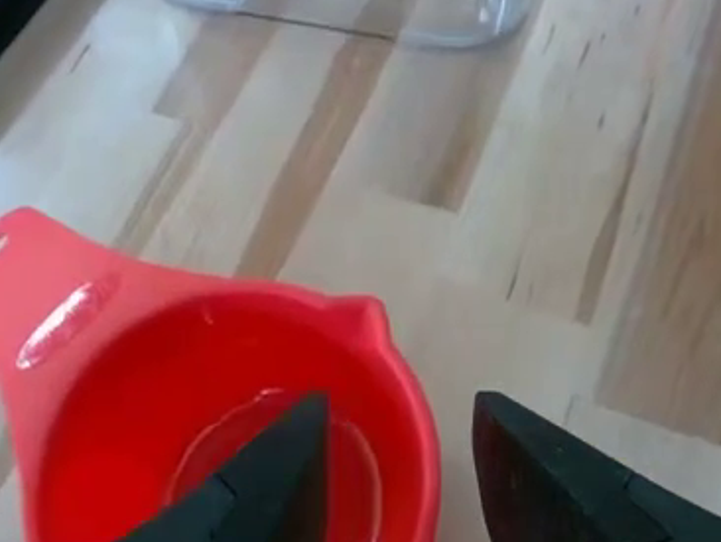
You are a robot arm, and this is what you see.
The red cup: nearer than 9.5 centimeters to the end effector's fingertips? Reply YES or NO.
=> YES.
